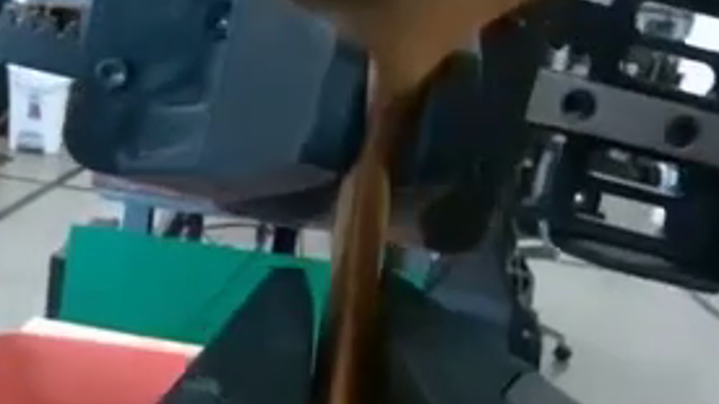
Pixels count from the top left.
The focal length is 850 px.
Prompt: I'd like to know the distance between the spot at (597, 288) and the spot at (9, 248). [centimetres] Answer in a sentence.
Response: My estimate is 275.5 cm.

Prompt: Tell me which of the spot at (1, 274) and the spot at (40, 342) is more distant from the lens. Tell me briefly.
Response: the spot at (1, 274)

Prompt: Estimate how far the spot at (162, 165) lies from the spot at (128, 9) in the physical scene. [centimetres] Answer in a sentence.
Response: They're about 2.8 cm apart.

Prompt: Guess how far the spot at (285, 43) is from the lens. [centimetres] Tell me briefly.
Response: Looks like 8.9 cm.

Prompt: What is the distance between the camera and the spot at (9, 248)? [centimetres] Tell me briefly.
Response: Close to 368.0 cm.

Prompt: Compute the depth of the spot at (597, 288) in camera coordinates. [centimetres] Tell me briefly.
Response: About 418.6 cm.

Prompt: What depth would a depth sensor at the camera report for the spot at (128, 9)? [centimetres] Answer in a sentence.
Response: The spot at (128, 9) sits about 13.0 cm away.

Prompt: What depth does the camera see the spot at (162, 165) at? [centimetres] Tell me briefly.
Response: Roughly 12.1 cm.

